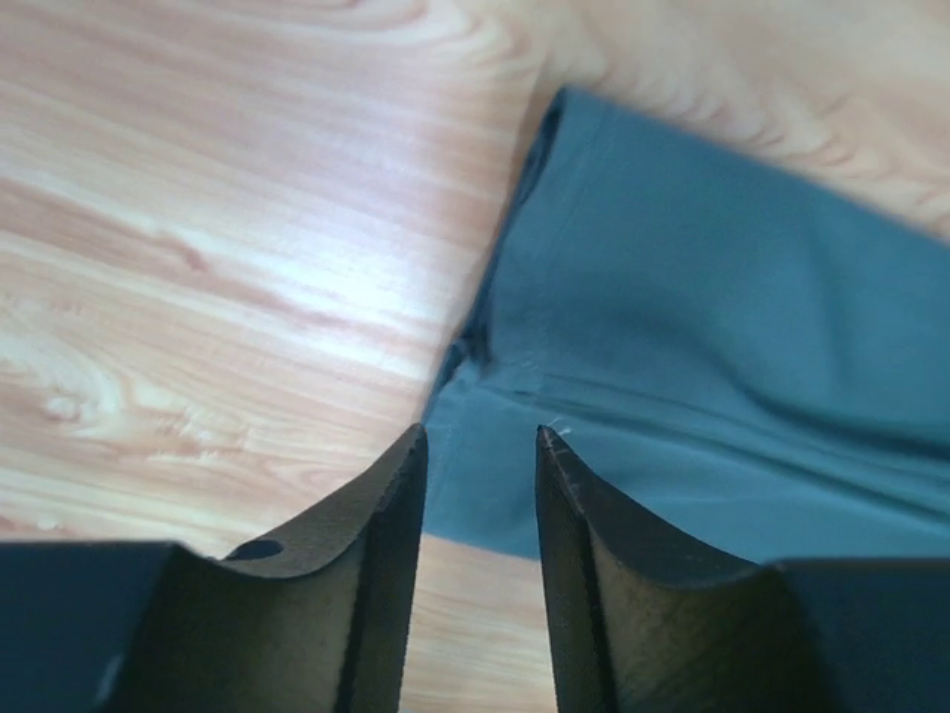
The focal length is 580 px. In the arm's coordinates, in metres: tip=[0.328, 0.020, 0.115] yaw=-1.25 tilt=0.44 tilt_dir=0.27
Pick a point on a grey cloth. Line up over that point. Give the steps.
Grey cloth: at (728, 333)
Going straight down, the gripper lands at: (476, 307)
Error right in the picture ≈ 0.111 m
Error up in the picture ≈ -0.012 m
Picture right, in the arm's axes = (cos(yaw), sin(yaw)) = (cos(-1.25), sin(-1.25)) = (0.315, -0.949)
Picture up, in the arm's axes = (-sin(yaw), cos(yaw)) = (0.949, 0.315)
Move = error right * picture right + error up * picture up = 0.111 * (0.315, -0.949) + (-0.012) * (0.949, 0.315) = (0.024, -0.109) m
New position = tip + move = (0.328, 0.020) + (0.024, -0.109) = (0.352, -0.089) m
Distance to move = sqrt(0.024^2 + (-0.109)^2) = 0.112 m
Already lined up (within 0.02 m)? 0.112 >= 0.02, so no
